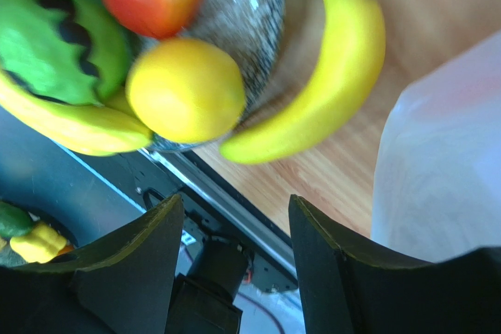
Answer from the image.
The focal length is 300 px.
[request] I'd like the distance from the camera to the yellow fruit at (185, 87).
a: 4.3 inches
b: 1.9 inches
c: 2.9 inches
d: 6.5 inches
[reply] d: 6.5 inches
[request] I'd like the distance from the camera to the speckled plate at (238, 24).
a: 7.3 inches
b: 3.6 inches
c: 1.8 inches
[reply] a: 7.3 inches
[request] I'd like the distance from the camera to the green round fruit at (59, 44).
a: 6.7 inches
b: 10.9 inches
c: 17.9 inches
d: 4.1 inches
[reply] a: 6.7 inches
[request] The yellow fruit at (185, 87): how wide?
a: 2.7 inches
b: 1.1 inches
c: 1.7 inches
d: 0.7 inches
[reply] a: 2.7 inches
